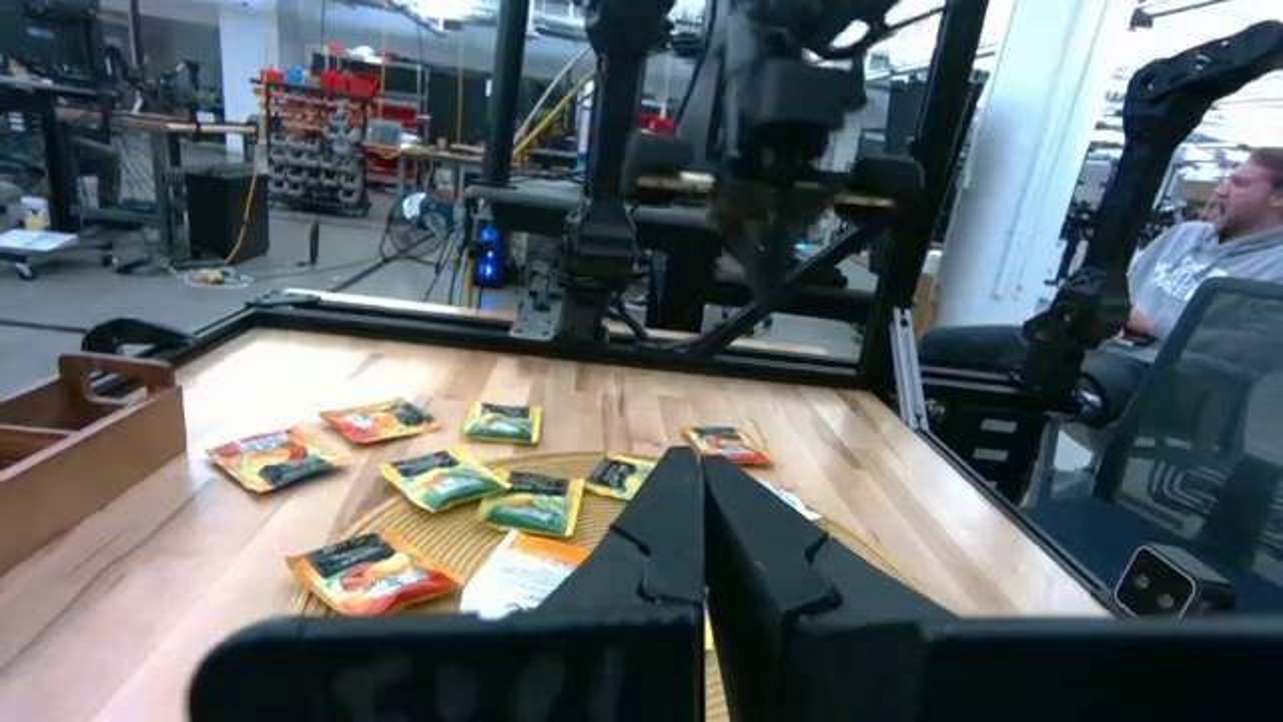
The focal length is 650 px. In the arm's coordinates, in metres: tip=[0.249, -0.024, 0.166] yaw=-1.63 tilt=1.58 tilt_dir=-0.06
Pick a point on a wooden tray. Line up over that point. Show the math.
Wooden tray: pixel (87, 442)
Spot straight below the gripper: below the image
Offset right in the image ≈ -0.325 m
Offset up in the image ≈ 0.246 m
Image right, in the arm's axes = (cos(yaw), sin(yaw)) = (cos(-1.63), sin(-1.63)) = (-0.059, -0.998)
Image up, in the arm's axes = (-sin(yaw), cos(yaw)) = (0.998, -0.059)
Move = offset right · image right + offset up · image up = -0.325 · (-0.059, -0.998) + 0.246 · (0.998, -0.059) = (0.265, 0.310) m
Goal = tip + move = (0.249, -0.024) + (0.265, 0.310) = (0.514, 0.286) m
Length of the move = √(0.265² + 0.310²) = 0.408 m
Lined up before moving (within 0.02 m)? 0.408 ≥ 0.02, so no
